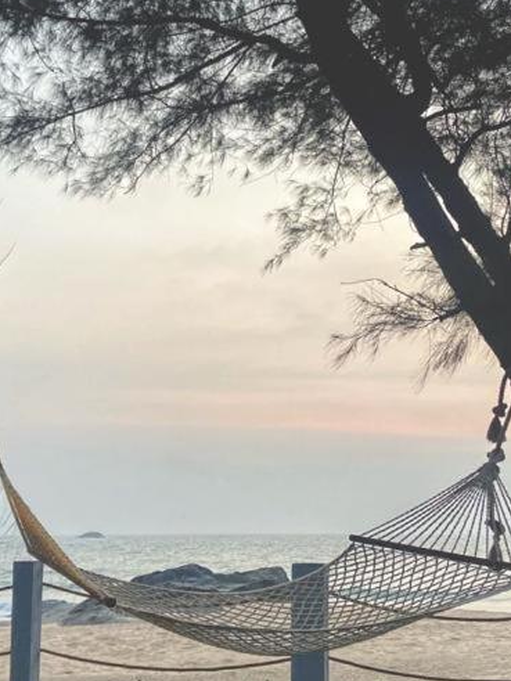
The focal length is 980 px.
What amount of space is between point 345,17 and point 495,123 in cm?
79

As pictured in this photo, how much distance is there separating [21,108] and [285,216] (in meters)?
1.41

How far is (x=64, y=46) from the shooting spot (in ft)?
15.1

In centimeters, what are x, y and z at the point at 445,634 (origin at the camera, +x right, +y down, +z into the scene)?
(242, 375, 1243)

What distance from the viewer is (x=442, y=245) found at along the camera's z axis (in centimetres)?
407

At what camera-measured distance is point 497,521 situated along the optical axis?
10.4ft

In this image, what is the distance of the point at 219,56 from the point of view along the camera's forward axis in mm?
4633

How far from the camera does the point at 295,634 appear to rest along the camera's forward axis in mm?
2976

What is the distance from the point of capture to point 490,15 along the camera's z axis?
409cm

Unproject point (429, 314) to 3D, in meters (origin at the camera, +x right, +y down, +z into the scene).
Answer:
(0.81, -0.12, 4.57)

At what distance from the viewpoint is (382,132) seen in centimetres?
412

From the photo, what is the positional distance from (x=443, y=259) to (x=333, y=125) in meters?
1.17

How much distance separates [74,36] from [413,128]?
5.41 ft

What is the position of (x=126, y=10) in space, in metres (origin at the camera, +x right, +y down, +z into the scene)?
(-0.58, -1.49, 4.50)

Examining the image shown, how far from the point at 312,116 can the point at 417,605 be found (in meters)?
2.64

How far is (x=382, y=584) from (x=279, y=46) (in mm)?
2515

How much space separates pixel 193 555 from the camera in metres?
37.6

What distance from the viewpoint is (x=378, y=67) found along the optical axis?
4.16 meters

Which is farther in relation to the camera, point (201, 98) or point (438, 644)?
point (438, 644)
